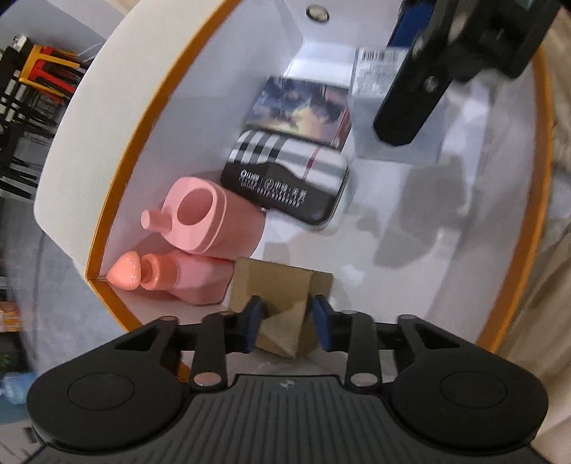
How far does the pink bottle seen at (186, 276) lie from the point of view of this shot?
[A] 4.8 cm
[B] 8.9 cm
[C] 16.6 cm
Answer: [C] 16.6 cm
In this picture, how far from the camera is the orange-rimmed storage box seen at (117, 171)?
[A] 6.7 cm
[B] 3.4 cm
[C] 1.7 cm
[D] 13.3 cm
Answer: [D] 13.3 cm
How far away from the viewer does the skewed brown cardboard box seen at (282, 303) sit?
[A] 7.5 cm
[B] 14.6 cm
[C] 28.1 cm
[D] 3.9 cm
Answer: [B] 14.6 cm
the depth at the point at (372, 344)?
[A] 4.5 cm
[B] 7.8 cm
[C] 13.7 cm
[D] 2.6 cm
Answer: [B] 7.8 cm
